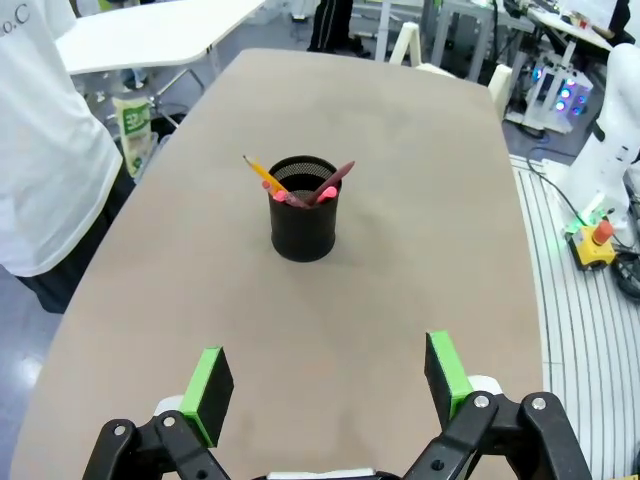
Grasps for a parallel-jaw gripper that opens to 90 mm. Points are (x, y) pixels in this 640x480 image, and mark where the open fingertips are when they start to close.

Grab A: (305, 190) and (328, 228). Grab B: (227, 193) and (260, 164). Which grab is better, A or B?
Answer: A

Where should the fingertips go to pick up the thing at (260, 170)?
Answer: [[258, 208], [300, 186]]

